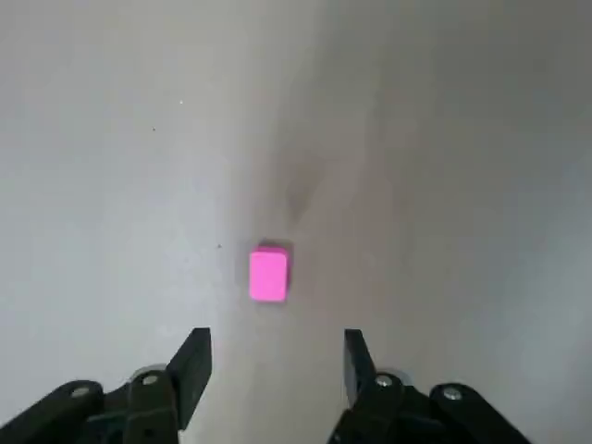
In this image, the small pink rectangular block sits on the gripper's left.
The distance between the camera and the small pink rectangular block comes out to 23 centimeters.
